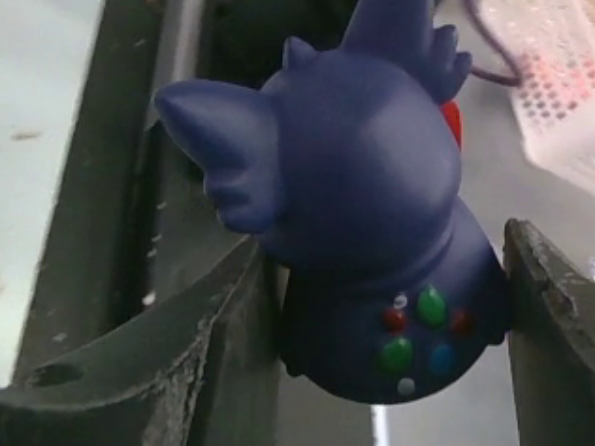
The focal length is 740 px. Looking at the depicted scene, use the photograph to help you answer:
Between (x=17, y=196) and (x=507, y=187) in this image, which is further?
(x=507, y=187)

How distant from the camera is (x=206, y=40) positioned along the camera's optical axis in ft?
1.272

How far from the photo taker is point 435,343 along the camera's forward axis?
0.124 metres

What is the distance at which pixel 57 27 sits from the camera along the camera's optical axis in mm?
336

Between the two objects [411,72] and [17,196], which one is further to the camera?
[17,196]

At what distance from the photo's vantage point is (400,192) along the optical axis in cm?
11.1

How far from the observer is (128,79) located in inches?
14.11

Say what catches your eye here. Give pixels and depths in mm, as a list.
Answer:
- blue toy (364, 187): 110 mm

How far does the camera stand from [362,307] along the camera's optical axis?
123 millimetres

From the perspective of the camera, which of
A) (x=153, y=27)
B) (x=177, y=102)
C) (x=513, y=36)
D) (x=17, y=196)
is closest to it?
(x=177, y=102)

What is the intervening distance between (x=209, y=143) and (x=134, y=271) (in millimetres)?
213

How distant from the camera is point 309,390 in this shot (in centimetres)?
33.3

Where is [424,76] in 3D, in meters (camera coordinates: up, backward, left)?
(0.024, -0.118, -0.021)

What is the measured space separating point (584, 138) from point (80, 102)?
15.31 inches

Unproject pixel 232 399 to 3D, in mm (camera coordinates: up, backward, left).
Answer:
(-22, -99, 8)

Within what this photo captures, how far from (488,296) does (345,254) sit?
3.0 cm

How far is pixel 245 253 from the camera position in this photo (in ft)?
0.410

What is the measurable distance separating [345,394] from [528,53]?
1.815ft
